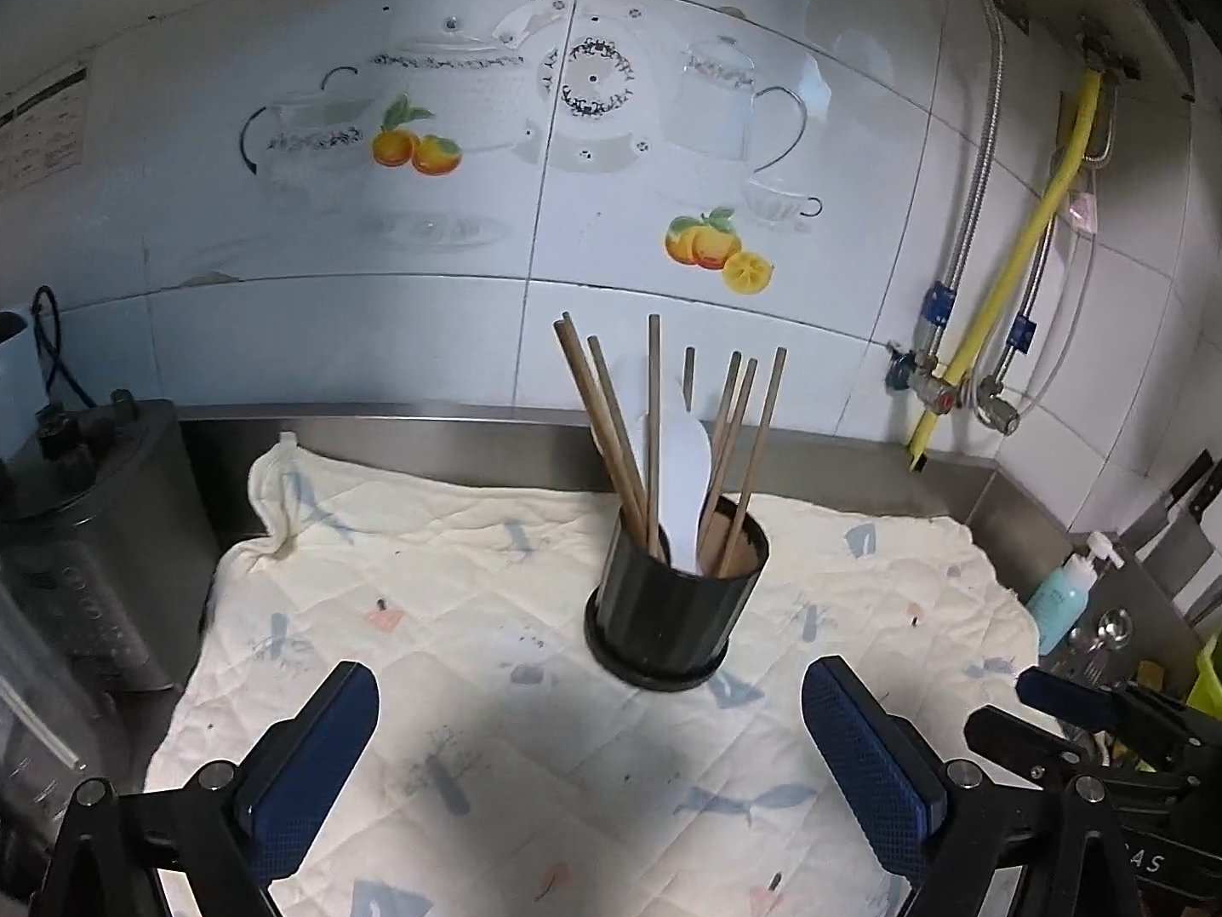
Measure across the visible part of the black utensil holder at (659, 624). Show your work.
True size ≈ 9.5 cm
Edge pixels: (603, 568), (739, 616)
Size in pixels = √((739 - 603)² + (616 - 568)²) = 144 px
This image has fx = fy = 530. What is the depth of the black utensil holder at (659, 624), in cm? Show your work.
Distance = focal length · true size / size in pixels = 530 · 9.5 / 144 = 35.0 cm
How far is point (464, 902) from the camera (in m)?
0.215
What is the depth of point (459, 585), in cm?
40.5
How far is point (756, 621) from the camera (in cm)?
42.6
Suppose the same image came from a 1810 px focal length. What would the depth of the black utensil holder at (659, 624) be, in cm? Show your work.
Distance = focal length · true size / size in pixels = 1810 · 9.5 / 144 = 119.4 cm
